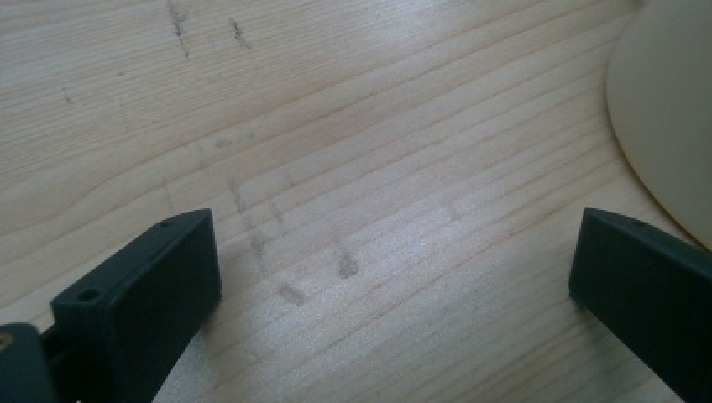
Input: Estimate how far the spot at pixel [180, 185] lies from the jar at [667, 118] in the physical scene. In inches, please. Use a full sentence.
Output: The segment joining the jar at [667, 118] and the spot at pixel [180, 185] has a length of 5.8in.
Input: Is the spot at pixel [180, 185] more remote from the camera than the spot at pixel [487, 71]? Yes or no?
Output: No.
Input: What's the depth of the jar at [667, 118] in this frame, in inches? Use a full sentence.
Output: Looking through the camera, the jar at [667, 118] is about 4.1in away.
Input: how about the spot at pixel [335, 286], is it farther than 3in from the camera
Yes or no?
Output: Yes.
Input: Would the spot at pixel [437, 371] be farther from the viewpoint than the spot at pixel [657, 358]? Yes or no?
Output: Yes.
